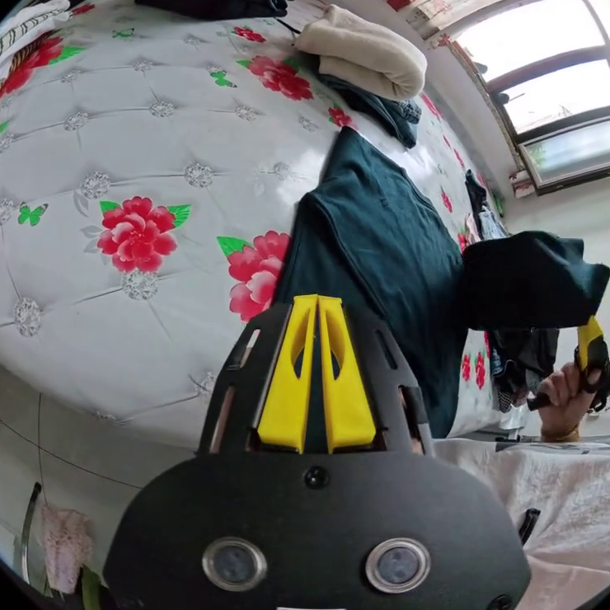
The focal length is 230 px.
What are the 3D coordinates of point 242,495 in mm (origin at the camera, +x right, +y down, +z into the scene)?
(-16, 46, 43)

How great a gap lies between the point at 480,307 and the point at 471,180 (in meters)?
0.987

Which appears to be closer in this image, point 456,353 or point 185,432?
point 185,432

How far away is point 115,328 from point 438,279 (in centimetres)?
57.6

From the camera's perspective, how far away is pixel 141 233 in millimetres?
194

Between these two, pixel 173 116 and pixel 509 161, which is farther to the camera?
pixel 509 161

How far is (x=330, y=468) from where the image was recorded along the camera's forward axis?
0.049 metres

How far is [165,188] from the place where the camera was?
21.0cm

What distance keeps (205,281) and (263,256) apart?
75 mm

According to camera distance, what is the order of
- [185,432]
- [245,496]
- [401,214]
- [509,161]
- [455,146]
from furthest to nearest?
[509,161] > [455,146] > [401,214] > [185,432] > [245,496]

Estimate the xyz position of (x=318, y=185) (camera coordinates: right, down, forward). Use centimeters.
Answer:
(1.8, -17.4, 31.1)

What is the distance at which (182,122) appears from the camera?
0.727ft

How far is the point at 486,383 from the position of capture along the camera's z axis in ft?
2.257

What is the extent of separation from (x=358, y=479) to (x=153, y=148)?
33.5 cm

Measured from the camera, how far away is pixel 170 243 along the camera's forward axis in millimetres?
210

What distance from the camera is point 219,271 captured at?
236 mm

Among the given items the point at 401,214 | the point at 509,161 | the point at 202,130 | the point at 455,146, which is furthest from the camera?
the point at 509,161

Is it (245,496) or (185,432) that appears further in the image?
(185,432)

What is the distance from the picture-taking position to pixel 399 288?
0.382m

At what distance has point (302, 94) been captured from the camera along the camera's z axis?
35.1cm

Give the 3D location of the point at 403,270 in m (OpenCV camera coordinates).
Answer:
(0.180, -0.063, 0.398)

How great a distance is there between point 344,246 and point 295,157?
16.3cm

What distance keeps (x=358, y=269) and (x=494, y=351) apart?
825 mm
